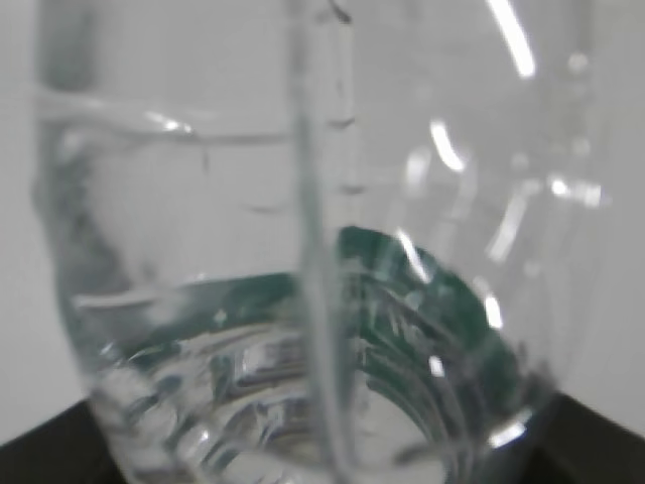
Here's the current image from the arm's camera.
(1) i need the depth for the point at (3, 358)
Measure in mm. Roughly is fine. Just the number.
Solution: 270
(2) Tell me the distance from the viewpoint to the point at (22, 150). Measure in mm. Roughly is fine. Just the number.
Solution: 289
(3) What depth would a depth sensor at the camera report for the point at (24, 406) in mm? Roughly is fine. Just the number.
Solution: 286
(4) Which is further into the scene, the point at (557, 421) or the point at (620, 269)?
Solution: point at (620, 269)
(5) For this image, determine the depth of the point at (23, 150). Measure in mm. Roughly is fine. Just the number.
Solution: 290
